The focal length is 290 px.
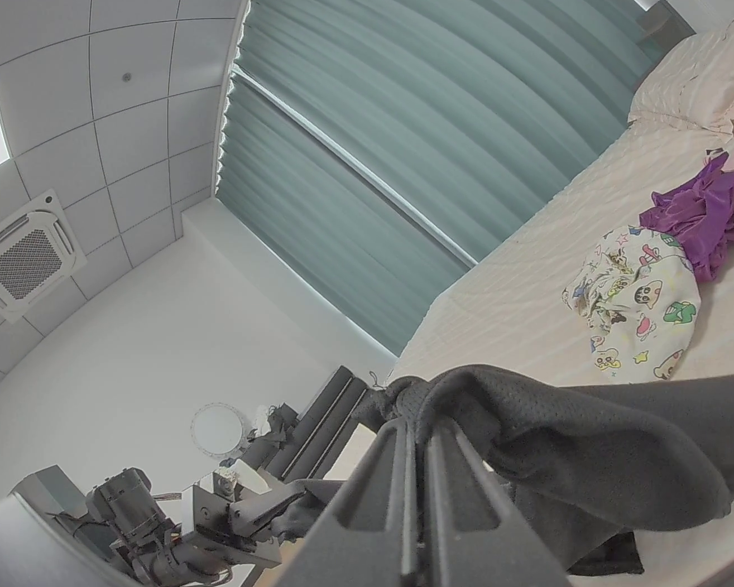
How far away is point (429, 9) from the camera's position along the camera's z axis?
1100 millimetres

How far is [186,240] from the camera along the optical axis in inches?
126.44

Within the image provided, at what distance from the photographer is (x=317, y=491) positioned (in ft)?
0.736

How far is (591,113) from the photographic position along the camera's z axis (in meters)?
1.018

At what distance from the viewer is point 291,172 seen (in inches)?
92.61

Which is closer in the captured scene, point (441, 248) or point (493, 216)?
point (493, 216)

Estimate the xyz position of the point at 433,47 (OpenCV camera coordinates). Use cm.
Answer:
(32.5, -134.3, 123.1)

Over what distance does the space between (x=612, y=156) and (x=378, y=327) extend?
2.562 metres

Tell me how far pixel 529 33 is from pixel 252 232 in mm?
3118

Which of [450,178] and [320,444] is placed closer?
[450,178]

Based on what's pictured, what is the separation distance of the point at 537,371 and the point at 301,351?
283.3 cm

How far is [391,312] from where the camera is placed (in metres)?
2.784

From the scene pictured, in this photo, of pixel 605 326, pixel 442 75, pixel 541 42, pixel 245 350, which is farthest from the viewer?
pixel 245 350

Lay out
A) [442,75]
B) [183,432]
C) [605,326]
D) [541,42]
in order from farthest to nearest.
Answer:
[183,432] > [442,75] > [541,42] > [605,326]

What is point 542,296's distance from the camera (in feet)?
2.264

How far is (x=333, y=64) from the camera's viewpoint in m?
1.579

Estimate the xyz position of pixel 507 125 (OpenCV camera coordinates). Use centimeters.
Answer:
(74.6, -91.5, 130.4)

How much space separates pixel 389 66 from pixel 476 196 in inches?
38.05

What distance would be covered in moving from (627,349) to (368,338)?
2.937 m

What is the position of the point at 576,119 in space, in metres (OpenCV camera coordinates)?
(1.052, -0.891, 1.081)

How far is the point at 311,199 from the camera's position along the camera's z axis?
2.418 metres

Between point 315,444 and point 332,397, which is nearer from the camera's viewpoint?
point 315,444

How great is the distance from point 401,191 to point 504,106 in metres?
0.878
